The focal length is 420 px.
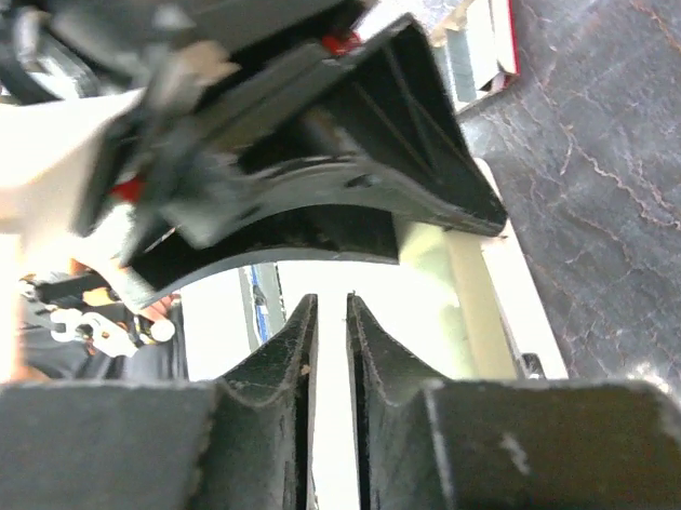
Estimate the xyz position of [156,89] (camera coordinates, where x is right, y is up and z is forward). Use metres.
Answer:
(-0.032, 0.029, 0.073)

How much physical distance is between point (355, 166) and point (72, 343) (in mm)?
1065

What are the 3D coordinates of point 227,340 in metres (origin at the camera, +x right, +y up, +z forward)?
(-0.158, -0.120, 0.589)

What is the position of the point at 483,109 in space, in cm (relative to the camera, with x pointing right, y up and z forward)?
(6.0, 6.1, 17.8)

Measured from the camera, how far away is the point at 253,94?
0.267 feet

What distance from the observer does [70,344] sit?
94.5cm

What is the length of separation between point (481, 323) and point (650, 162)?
0.070 metres

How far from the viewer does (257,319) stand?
17.98 inches

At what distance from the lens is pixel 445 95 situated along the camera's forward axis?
5.61 inches

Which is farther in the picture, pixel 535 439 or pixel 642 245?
pixel 642 245

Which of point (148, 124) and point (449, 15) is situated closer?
point (148, 124)

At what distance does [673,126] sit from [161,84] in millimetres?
134

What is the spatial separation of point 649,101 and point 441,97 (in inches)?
2.38

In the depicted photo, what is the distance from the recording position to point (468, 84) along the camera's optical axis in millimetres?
178

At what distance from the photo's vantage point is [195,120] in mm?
72

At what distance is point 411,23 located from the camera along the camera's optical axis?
129 mm

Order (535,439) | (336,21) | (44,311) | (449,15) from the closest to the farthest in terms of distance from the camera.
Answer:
(535,439), (336,21), (449,15), (44,311)

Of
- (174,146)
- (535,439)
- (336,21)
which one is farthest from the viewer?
(336,21)

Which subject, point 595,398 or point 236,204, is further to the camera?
point 236,204

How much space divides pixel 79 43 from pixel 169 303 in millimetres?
1010

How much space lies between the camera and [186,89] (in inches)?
2.78

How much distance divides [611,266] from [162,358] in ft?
3.725

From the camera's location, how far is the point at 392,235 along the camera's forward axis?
0.172 m
